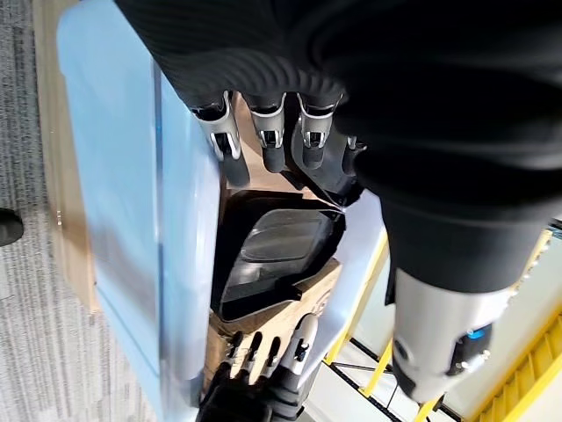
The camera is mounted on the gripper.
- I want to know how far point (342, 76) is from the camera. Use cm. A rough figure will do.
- Roughly 6 cm from the viewpoint.
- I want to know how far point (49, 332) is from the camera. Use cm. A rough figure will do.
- Roughly 72 cm from the viewpoint.
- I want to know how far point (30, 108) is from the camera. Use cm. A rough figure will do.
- Roughly 51 cm from the viewpoint.
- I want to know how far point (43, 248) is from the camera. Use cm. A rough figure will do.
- Roughly 63 cm from the viewpoint.
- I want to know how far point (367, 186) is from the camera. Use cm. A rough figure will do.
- Roughly 7 cm from the viewpoint.
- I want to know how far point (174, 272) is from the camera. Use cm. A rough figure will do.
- Roughly 17 cm from the viewpoint.
